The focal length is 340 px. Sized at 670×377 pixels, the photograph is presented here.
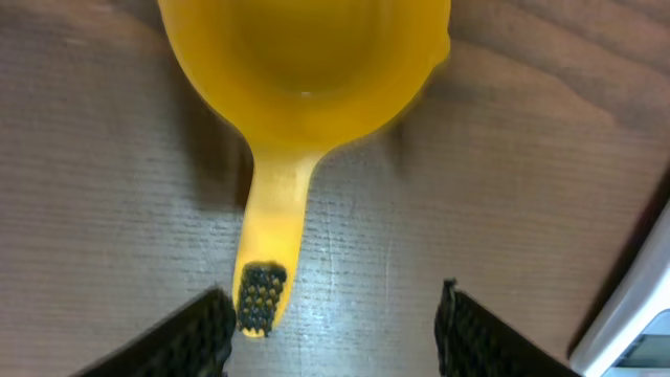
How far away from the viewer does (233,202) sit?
0.406ft

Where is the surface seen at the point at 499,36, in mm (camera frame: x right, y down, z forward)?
(56, -53, 117)

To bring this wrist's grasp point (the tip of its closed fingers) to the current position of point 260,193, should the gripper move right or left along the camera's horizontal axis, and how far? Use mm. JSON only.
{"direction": "left", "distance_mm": 23}

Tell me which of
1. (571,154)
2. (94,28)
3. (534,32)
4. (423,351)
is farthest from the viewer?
(423,351)

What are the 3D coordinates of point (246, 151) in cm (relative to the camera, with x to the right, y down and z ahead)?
(-3.2, -1.3, 11.7)

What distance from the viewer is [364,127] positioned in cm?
10.4

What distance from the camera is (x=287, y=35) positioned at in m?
0.105

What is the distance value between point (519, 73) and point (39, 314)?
201 millimetres

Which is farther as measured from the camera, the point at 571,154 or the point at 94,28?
the point at 571,154

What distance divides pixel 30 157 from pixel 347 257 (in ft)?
0.372

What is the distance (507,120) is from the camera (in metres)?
0.129

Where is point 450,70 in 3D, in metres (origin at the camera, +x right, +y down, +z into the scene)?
(0.039, -0.041, 0.119)

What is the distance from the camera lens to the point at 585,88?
12.9 centimetres

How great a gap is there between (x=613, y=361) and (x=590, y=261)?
0.051 m

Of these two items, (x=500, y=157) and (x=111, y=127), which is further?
(x=500, y=157)

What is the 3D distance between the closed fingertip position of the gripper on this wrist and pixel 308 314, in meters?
0.058

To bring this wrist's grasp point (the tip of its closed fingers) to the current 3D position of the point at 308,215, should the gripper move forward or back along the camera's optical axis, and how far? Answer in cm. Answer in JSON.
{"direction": "forward", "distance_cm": 3.5}

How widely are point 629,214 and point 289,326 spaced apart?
6.43 inches

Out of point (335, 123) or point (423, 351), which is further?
point (423, 351)

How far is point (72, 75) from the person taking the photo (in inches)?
3.98

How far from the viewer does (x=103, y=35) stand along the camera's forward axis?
0.323ft

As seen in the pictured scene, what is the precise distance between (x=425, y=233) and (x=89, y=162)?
0.125 m

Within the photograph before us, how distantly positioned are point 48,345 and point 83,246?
4.9cm

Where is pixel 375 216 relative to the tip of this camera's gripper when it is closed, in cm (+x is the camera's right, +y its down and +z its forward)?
(1.6, -2.3, 4.0)

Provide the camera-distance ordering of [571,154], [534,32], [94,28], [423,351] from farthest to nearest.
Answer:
[423,351], [571,154], [534,32], [94,28]

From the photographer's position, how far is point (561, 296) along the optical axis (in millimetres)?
168

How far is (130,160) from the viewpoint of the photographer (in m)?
0.113
